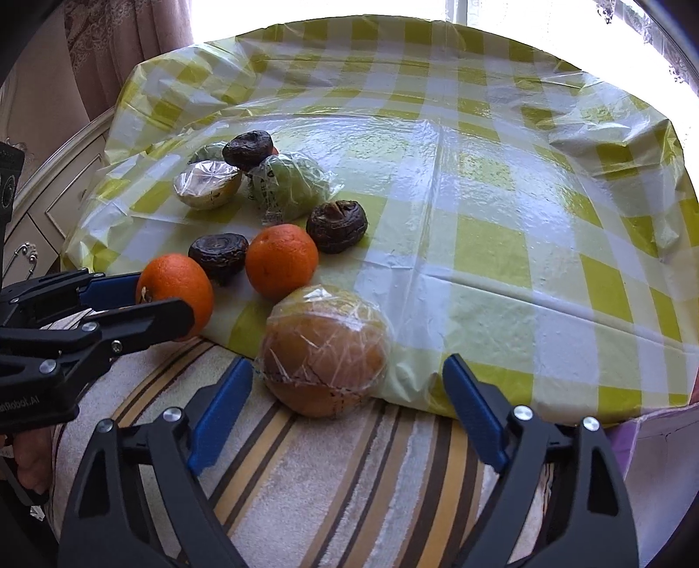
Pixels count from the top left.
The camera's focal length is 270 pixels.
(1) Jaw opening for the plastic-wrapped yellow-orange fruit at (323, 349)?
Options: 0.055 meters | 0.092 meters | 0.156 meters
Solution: 0.055 meters
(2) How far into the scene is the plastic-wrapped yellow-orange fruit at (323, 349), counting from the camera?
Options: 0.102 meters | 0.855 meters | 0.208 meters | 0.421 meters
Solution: 0.102 meters
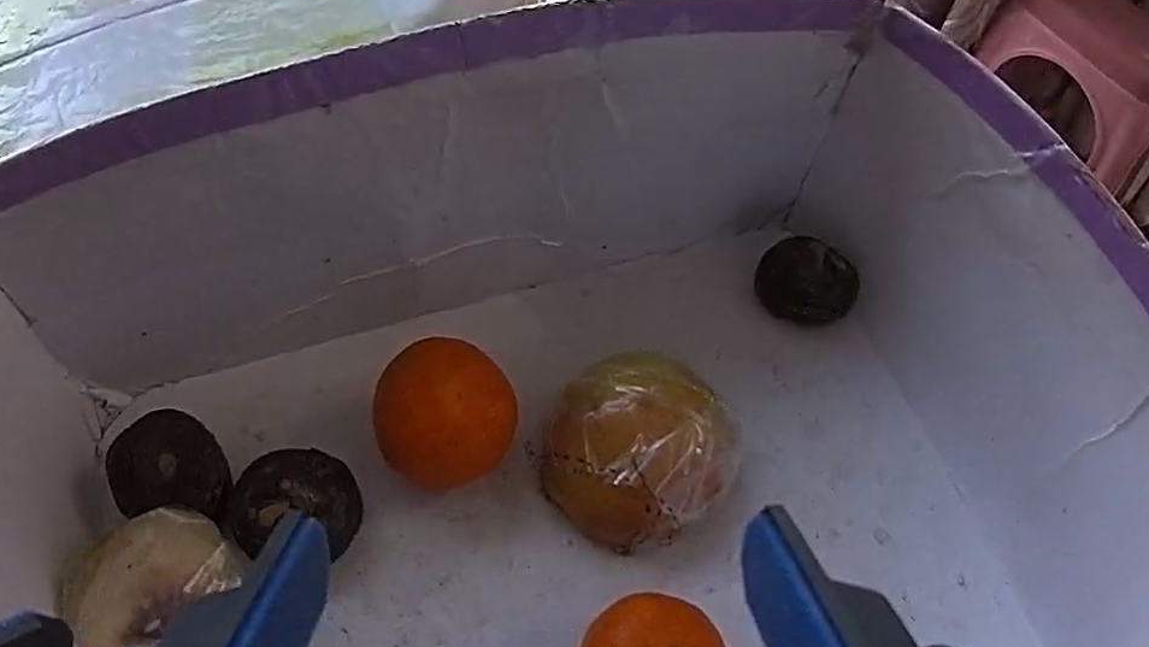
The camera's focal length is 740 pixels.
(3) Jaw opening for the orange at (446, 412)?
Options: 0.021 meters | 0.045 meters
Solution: 0.045 meters
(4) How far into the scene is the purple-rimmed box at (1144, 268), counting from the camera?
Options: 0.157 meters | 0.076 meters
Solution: 0.157 meters
